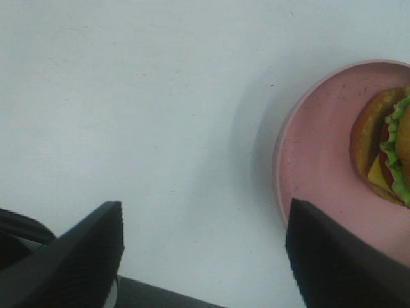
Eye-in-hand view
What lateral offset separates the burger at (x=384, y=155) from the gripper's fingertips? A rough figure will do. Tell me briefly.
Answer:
About 15 centimeters to the right, I think.
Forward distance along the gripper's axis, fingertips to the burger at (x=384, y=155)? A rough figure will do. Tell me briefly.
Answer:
14 centimeters forward.
